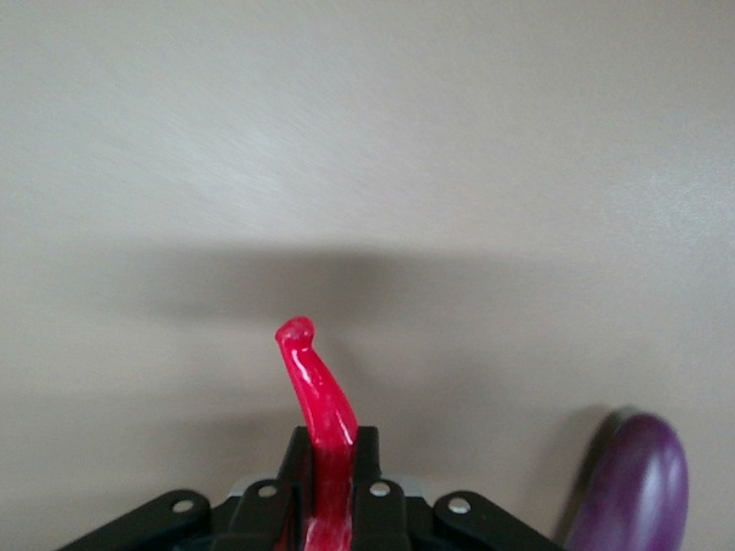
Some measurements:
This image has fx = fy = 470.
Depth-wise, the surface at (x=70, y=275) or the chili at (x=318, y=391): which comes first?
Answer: The chili at (x=318, y=391), I think.
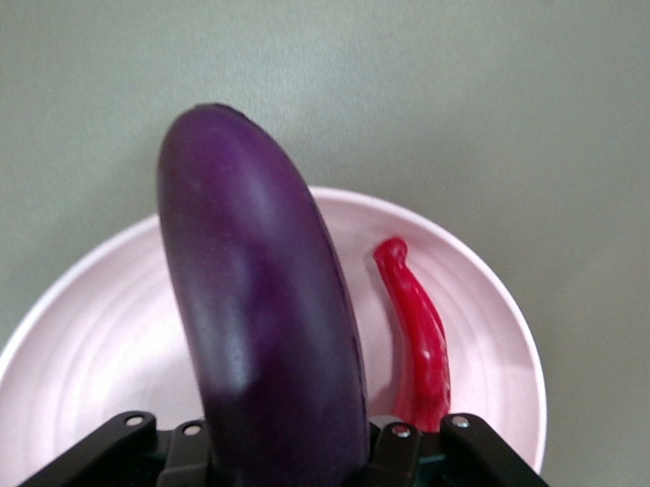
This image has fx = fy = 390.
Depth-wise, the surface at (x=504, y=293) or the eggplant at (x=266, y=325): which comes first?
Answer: The eggplant at (x=266, y=325), I think.
